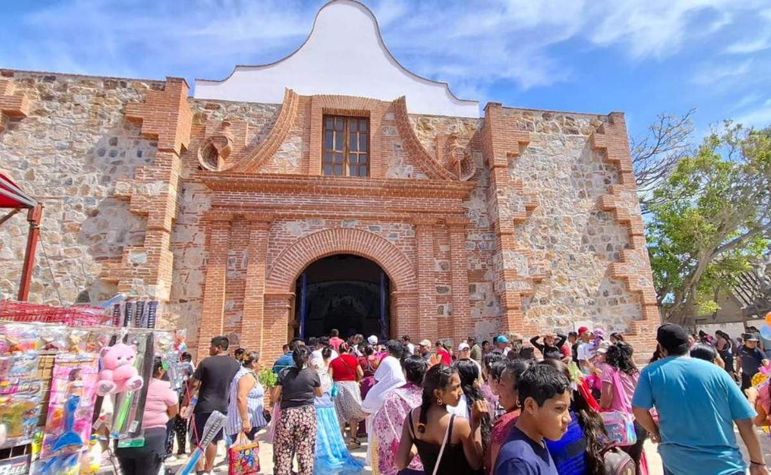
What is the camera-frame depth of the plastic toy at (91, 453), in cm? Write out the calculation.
Edge pixels: (94, 436), (88, 474)
Actual span parallel to the image plane ≈ 29.7 cm
Span in the image = √((94 - 88)² + (474 - 436)²) = 38 px
Focal length ≈ 430 px
Depth = focal length · actual span / span in the image = 430 · 29.7 / 38 = 336.1 cm
